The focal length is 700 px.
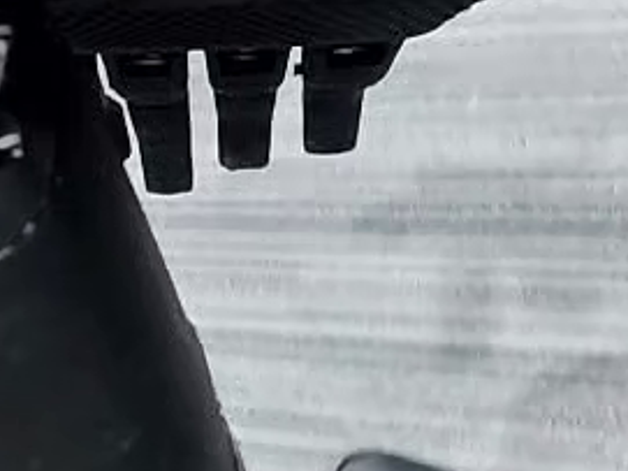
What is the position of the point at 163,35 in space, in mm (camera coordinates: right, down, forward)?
(-15, -20, 68)

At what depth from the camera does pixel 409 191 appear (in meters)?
0.681

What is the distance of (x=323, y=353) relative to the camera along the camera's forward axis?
656 mm

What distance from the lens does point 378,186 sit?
683 mm

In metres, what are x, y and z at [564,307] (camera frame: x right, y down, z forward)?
(0.205, 0.060, 0.655)

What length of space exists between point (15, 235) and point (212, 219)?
63.5 cm

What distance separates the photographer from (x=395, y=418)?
64.3 cm

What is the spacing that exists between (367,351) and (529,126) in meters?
0.251

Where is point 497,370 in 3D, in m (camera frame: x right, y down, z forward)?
(0.150, 0.114, 0.647)

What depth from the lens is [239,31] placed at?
0.069 meters

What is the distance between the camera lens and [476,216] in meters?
0.672

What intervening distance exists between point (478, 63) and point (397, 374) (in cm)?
30.0

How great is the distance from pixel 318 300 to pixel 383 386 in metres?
0.093

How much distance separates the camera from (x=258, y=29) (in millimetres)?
69

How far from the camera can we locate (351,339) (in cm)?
65.7

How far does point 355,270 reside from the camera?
26.33 inches
